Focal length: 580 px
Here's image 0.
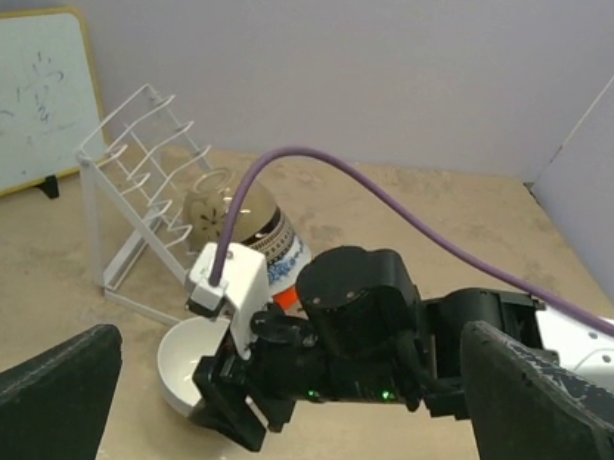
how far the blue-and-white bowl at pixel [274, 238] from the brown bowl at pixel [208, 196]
8.5 cm

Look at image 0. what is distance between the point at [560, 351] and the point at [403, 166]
78.9 cm

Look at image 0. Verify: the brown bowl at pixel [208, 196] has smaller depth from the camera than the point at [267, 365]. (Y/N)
N

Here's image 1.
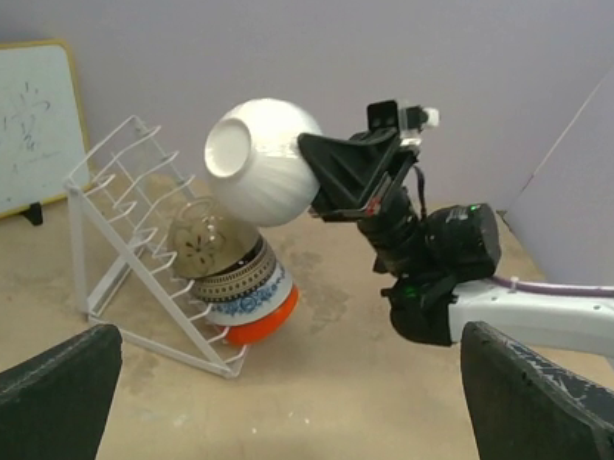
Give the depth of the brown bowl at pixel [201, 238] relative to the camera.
64.6 cm

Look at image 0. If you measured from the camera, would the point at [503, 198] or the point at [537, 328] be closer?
the point at [537, 328]

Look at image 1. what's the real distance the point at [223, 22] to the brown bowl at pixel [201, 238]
36.5 cm

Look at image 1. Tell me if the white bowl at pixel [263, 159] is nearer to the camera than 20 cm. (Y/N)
N

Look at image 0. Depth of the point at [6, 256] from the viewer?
69.5 cm

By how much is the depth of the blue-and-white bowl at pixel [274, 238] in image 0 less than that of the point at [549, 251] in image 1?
55.7 cm

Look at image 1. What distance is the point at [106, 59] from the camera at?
82.6 cm

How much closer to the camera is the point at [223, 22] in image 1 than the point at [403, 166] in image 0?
29.4 cm

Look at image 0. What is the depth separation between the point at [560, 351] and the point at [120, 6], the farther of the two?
41.2 cm

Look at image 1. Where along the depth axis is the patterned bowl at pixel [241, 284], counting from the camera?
66.0 cm

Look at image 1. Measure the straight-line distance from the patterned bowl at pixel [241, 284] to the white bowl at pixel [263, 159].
22.2 cm

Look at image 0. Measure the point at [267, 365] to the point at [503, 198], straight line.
87.3 cm

